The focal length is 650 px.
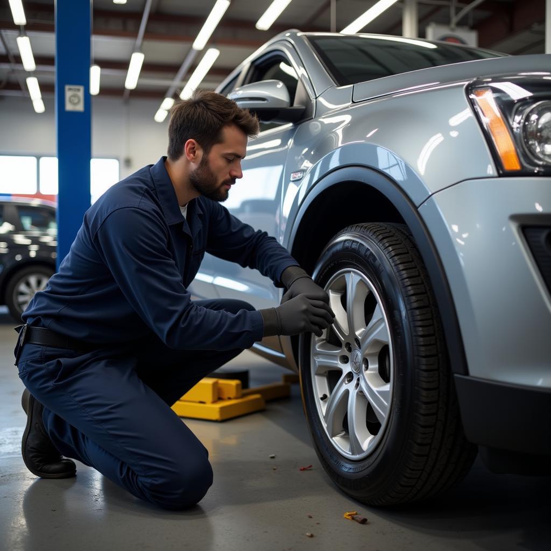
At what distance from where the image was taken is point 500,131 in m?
1.35

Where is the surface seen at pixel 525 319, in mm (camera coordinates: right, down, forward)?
(492, 87, 1274)

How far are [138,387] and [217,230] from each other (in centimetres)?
63

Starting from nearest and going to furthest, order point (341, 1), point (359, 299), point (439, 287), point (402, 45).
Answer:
point (439, 287), point (359, 299), point (402, 45), point (341, 1)

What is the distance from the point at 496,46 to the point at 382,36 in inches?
422

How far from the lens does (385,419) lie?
160 centimetres

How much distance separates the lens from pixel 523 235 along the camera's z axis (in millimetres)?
1285

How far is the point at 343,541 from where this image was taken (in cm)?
156

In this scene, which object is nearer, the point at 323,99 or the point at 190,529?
the point at 190,529

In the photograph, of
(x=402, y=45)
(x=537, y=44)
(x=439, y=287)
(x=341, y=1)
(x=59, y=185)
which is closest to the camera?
(x=439, y=287)

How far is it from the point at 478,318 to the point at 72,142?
3102 mm

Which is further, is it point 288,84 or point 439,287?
point 288,84

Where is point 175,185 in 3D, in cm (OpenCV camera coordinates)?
(-31, -28, 201)

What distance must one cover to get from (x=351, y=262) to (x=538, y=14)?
31.9 feet

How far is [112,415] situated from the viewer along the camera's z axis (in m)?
1.83

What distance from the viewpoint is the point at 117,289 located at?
6.36 feet

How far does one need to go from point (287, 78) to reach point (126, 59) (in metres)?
12.3

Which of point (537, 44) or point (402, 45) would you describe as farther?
point (537, 44)

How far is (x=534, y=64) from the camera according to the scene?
1519 millimetres

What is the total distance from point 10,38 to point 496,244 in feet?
43.3

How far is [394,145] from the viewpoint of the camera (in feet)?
5.23

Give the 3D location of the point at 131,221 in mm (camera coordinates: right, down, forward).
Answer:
(-395, -149, 1778)

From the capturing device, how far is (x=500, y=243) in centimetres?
129
